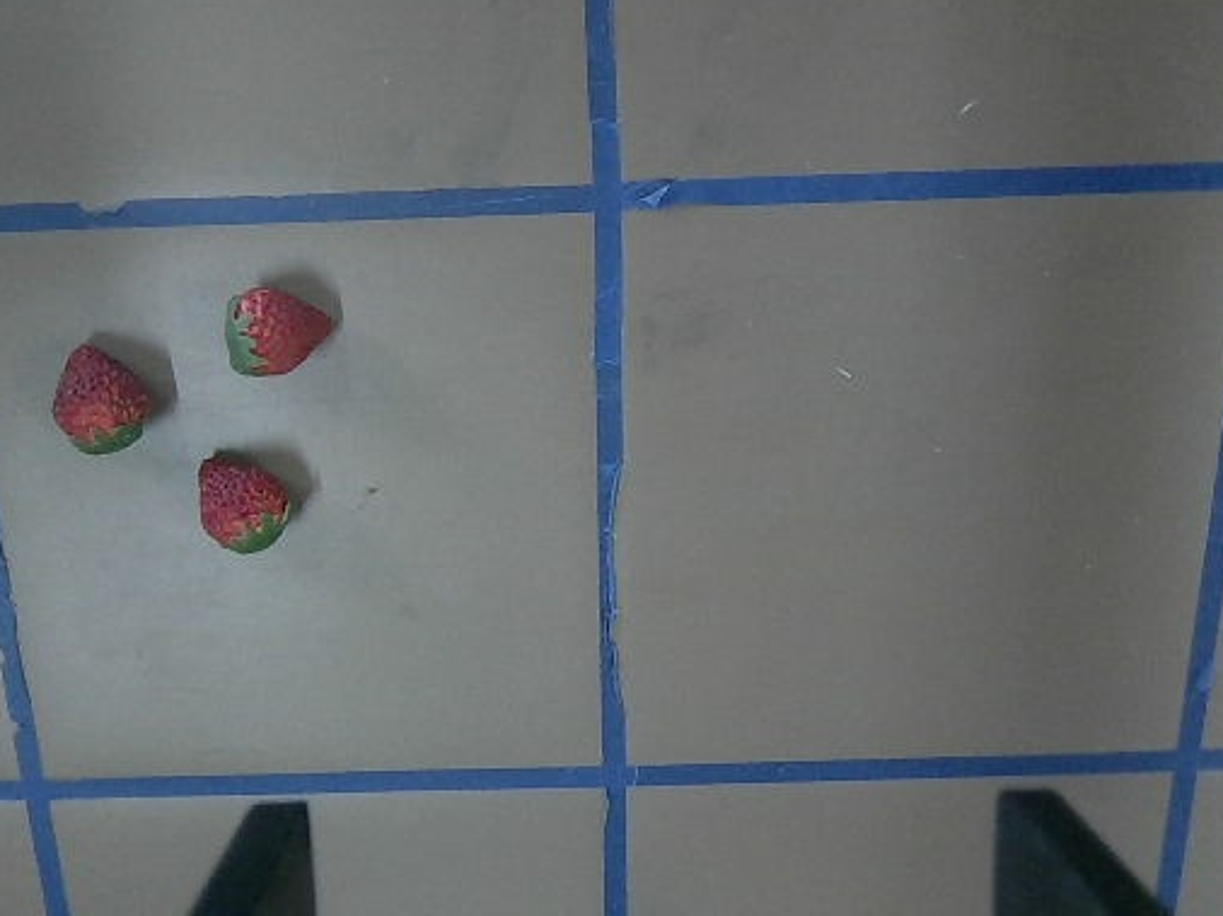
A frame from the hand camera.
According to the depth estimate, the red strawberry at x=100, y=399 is 0.394 m from the camera.
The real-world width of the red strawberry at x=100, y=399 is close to 0.031 m.
